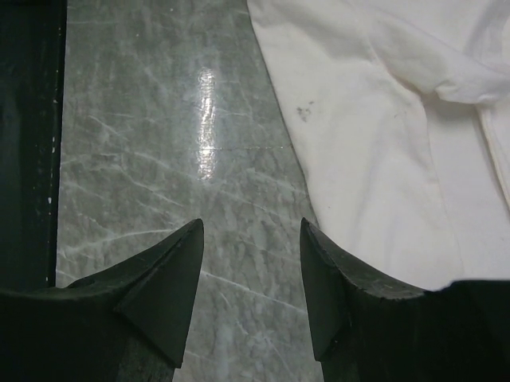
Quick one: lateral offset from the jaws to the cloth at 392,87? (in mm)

Right: 123 mm.

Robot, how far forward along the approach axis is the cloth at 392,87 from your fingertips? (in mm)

172 mm.

